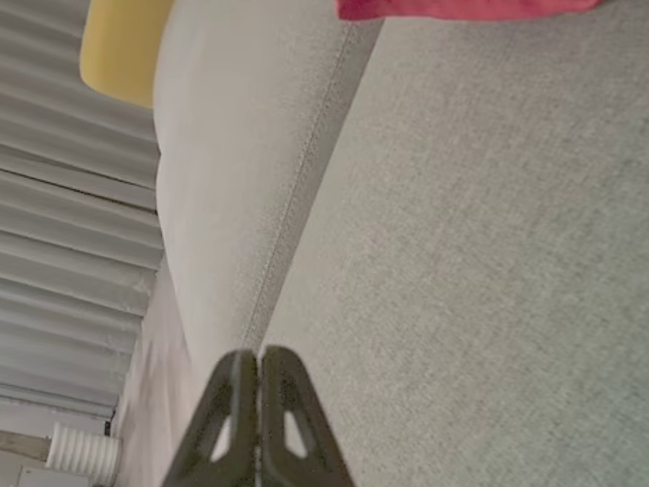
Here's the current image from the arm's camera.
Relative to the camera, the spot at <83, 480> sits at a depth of 3.033 meters.
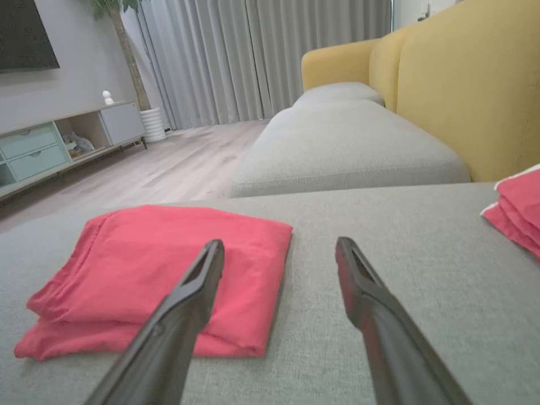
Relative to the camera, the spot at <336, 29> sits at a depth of 3.119 meters.
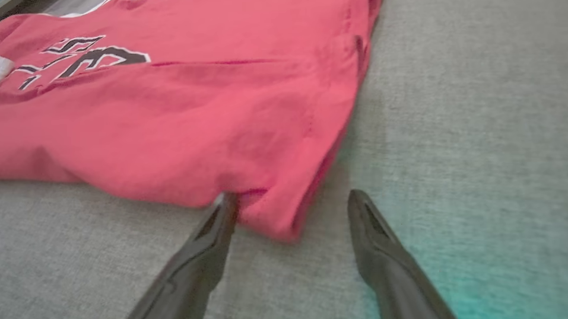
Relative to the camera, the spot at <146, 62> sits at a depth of 0.191 meters.
